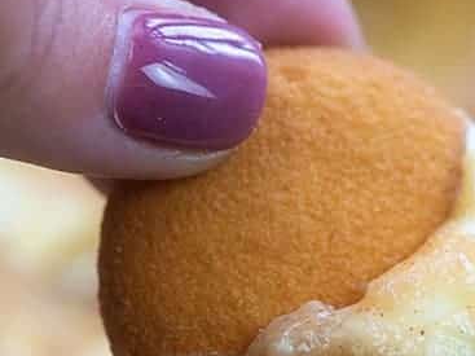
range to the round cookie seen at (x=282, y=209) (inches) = 6.6
